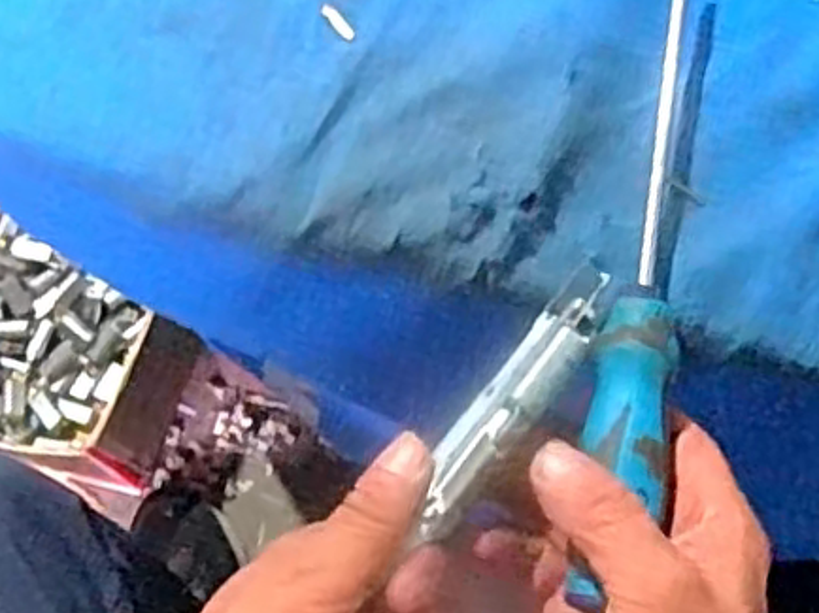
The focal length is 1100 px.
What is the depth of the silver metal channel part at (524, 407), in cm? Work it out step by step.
Opposite edges: (609, 284), (415, 529)
Real size ≈ 10.4 cm
Size in the image = √((609 - 415)² + (529 - 284)²) = 313 px
Distance = focal length × real size / size in the image = 1100 × 10.4 / 313 = 36.5 cm
